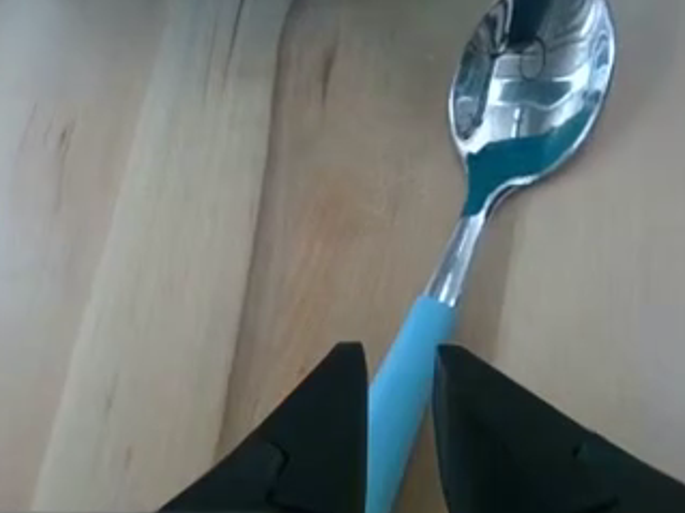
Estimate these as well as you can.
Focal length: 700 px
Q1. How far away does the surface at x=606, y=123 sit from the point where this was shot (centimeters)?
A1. 13.7 cm.

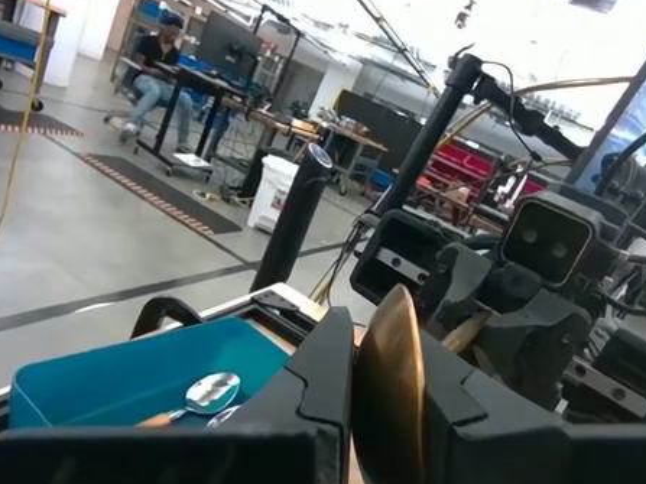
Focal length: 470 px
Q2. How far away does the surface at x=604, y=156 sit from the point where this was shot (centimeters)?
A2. 73.7 cm.

